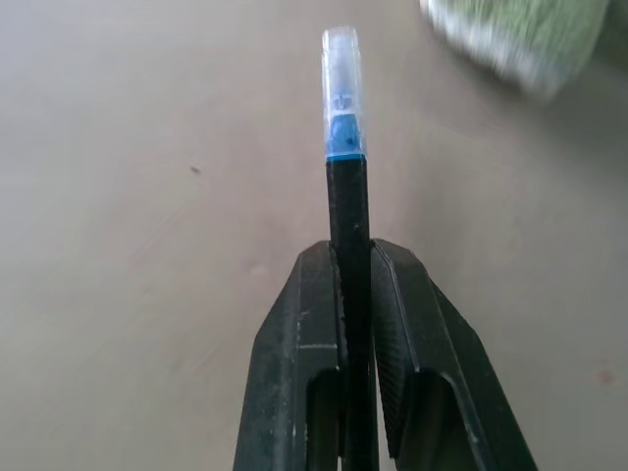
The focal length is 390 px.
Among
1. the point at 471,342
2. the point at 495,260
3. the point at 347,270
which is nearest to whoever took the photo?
the point at 471,342

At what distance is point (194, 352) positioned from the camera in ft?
0.345

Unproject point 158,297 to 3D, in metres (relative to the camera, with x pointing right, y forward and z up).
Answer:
(-0.045, 0.111, -0.018)

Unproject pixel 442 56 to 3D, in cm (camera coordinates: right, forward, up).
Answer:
(4.6, 13.8, 6.5)

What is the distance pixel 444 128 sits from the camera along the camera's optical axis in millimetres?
130

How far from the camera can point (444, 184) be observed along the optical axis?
123mm

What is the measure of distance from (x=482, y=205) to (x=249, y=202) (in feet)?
0.244

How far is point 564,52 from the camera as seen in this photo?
128mm

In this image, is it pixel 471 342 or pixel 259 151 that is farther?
pixel 259 151

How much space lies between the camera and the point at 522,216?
0.125 meters

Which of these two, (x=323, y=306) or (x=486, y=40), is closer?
(x=323, y=306)

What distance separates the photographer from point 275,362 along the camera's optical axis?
0.202ft

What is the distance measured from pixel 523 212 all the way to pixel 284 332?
0.321 feet

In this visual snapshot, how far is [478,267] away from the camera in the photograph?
0.118m

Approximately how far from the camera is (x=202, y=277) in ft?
0.371

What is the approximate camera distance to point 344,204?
3.54 inches

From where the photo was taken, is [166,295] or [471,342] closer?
[471,342]

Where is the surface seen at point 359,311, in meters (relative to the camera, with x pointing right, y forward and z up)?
(0.010, 0.085, -0.016)

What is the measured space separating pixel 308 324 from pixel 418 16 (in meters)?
0.129

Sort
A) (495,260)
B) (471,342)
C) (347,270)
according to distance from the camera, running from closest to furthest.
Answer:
(471,342) → (347,270) → (495,260)

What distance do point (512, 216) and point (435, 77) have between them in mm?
56

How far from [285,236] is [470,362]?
0.065 m

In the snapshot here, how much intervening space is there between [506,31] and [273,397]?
0.142 metres
